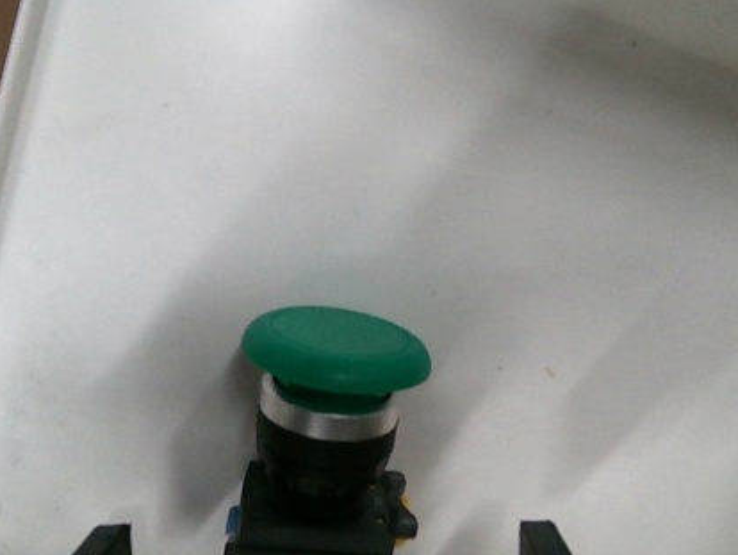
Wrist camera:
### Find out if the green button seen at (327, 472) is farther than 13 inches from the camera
No.

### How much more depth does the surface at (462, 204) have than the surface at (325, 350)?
1.0 inches.

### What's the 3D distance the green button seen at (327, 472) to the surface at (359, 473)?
0.3 inches.

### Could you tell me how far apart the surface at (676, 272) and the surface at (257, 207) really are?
4.0 inches.

